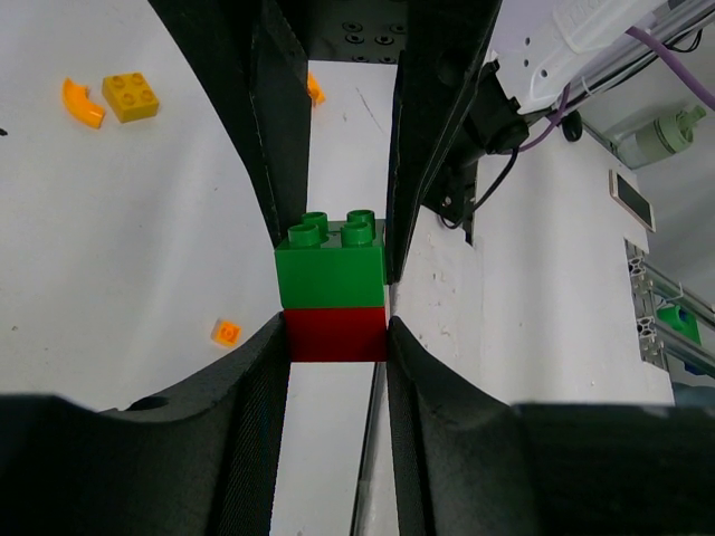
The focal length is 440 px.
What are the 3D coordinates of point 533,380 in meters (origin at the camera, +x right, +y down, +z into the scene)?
(0.229, 0.142, 0.562)

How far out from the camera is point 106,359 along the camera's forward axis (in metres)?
0.306

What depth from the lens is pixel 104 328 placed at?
311 millimetres

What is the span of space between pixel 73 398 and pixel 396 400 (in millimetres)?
271

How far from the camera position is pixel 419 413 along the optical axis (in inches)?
2.89

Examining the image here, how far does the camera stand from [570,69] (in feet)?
1.324

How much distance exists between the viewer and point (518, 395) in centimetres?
53.8

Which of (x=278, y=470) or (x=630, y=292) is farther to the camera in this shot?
(x=630, y=292)

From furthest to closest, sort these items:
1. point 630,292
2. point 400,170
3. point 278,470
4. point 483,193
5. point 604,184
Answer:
point 604,184 → point 630,292 → point 483,193 → point 278,470 → point 400,170

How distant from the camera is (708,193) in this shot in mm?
1097

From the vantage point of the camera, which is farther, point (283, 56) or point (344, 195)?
point (344, 195)

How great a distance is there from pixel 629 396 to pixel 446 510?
2.458ft

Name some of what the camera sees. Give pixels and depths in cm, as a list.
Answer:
- yellow brick [130,96]: 35.6 cm
- red brick [335,343]: 13.6 cm

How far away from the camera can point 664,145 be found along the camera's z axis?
0.889m

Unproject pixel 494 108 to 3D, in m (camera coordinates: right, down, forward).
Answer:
(0.148, -0.173, 0.466)

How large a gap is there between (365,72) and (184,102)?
254mm

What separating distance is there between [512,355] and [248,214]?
370 millimetres

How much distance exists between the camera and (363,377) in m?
0.417
